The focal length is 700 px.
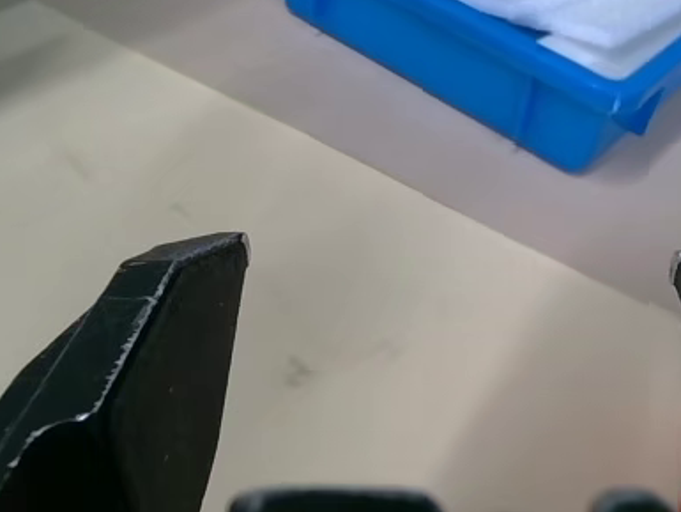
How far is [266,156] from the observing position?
32.7cm

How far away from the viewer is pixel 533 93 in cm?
31.5

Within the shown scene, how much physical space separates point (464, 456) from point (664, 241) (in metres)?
0.147

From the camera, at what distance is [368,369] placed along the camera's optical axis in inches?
9.62

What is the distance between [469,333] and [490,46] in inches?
5.48

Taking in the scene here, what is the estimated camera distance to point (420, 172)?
0.328 meters

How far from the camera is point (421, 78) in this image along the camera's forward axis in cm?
36.6

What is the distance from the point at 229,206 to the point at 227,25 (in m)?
0.160

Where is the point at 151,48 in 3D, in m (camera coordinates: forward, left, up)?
(0.388, 0.101, 0.112)

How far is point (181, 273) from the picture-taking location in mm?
78

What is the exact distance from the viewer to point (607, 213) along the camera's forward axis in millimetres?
312

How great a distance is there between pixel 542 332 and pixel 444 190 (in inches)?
3.47

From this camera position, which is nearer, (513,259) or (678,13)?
(513,259)

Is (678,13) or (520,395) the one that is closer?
(520,395)

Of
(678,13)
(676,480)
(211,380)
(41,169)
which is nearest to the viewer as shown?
(211,380)

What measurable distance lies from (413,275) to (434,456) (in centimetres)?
7.9

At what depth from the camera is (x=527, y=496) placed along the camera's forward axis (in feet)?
0.699

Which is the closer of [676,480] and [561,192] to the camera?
[676,480]

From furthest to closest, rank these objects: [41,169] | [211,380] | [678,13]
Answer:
1. [678,13]
2. [41,169]
3. [211,380]

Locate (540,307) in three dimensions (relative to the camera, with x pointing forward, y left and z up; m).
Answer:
(0.270, -0.079, -0.020)

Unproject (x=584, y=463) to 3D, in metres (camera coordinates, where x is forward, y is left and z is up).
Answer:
(0.222, -0.079, -0.067)

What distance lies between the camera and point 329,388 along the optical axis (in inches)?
9.37

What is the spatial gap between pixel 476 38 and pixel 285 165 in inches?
4.19
